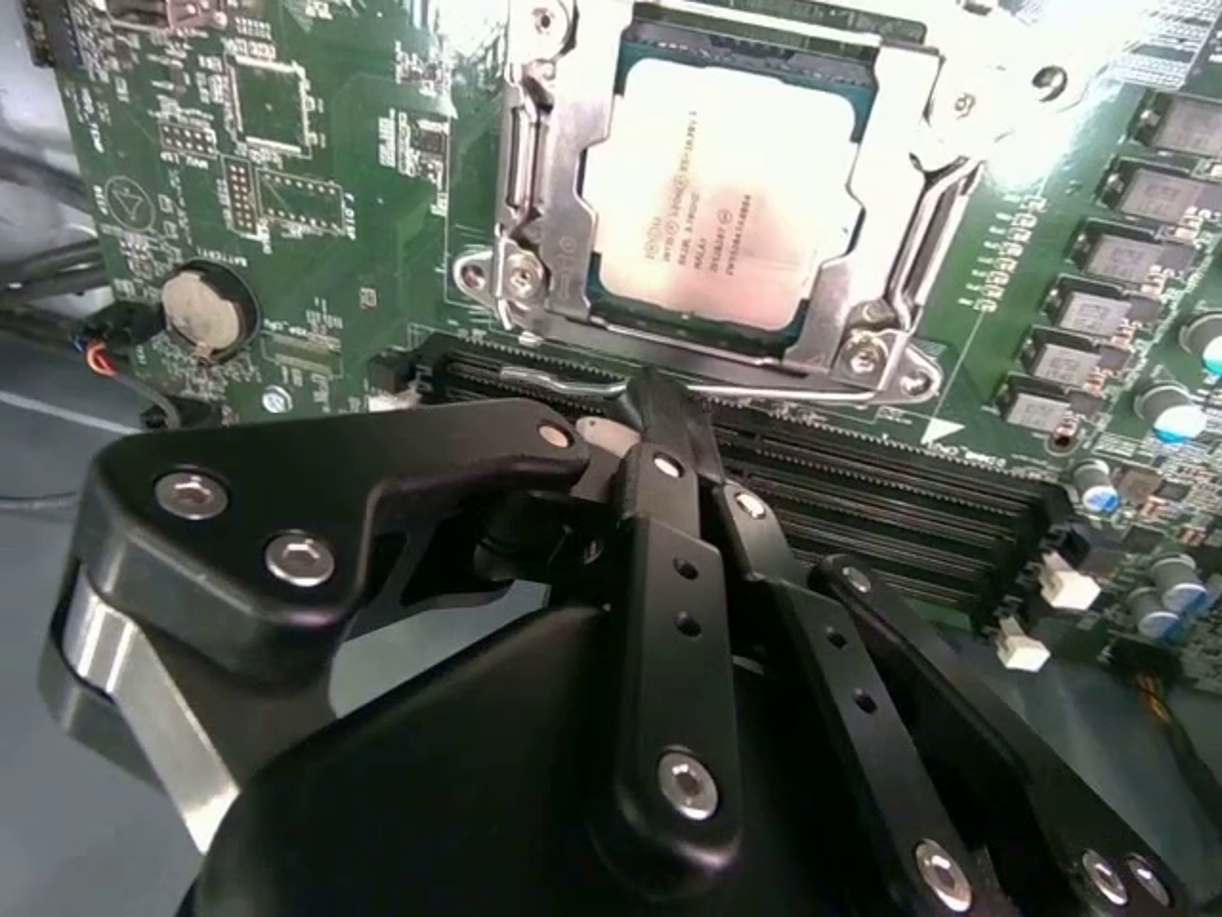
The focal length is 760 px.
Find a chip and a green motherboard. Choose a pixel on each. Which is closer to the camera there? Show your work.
Chip: pixel (718, 195), depth ≈ 13.5 cm
Green motherboard: pixel (298, 144), depth ≈ 15.6 cm
Comparison: 13.5 < 15.6
Answer: chip
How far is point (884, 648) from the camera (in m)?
0.11
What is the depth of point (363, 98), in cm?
14.8
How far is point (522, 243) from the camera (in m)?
0.15
